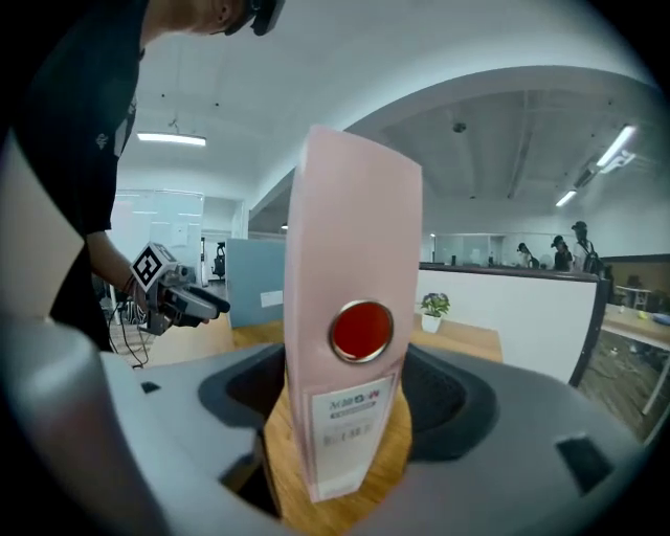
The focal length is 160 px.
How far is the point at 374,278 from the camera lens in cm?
6.7

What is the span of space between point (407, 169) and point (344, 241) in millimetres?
52

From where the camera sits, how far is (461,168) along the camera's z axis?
123.50 inches

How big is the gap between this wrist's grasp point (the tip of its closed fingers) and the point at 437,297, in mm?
551

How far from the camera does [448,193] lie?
447.9 cm

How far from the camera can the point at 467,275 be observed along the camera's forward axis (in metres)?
0.573

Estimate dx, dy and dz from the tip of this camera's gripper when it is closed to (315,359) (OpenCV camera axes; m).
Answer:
(-0.005, -0.013, -0.045)

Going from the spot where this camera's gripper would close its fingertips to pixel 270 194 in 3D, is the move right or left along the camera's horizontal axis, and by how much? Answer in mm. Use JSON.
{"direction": "left", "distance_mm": 1309}

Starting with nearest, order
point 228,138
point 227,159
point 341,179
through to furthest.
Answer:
point 341,179 < point 228,138 < point 227,159

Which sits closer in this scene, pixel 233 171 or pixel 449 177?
pixel 233 171

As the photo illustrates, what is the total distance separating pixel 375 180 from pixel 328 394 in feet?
0.333

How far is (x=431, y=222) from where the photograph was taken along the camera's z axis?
17.443ft

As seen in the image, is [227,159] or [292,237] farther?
[227,159]

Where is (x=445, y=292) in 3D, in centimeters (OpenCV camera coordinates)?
(46.7, 12.2, 63.9)

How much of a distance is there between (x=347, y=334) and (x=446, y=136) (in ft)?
13.277

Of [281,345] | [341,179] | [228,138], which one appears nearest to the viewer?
[341,179]

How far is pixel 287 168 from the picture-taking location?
6.467ft

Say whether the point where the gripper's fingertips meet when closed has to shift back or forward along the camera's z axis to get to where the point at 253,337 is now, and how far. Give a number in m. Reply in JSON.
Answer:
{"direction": "forward", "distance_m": 0.342}

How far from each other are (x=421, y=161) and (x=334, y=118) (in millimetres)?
3162

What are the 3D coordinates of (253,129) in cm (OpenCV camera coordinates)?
(-170.2, -262.2, 222.0)

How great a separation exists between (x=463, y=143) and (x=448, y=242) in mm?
3613

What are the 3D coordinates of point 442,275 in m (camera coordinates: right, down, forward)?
(0.454, 0.046, 0.651)

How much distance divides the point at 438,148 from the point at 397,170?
13.973ft

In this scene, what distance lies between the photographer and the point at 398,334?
7.4 cm

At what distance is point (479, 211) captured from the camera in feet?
13.357

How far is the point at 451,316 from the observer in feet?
2.012
